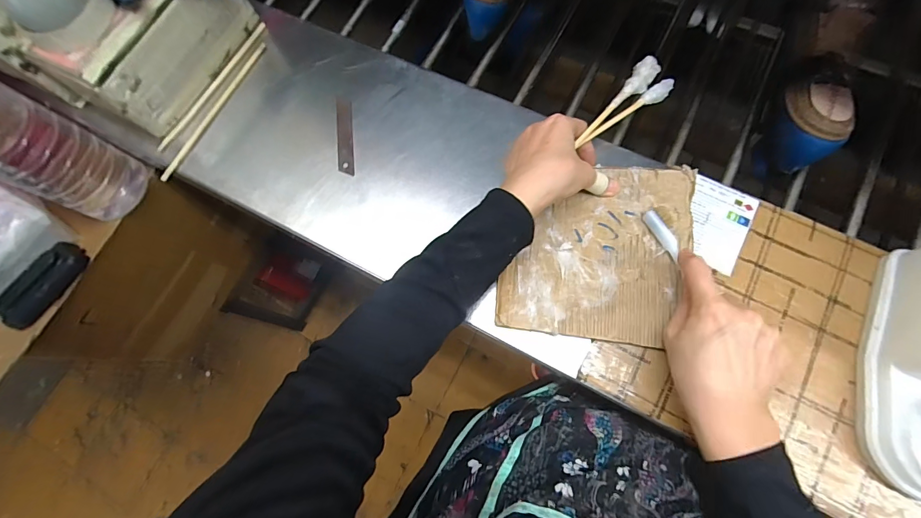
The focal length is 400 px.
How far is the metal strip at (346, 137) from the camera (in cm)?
43.5
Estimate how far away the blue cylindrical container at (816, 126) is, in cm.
41.4
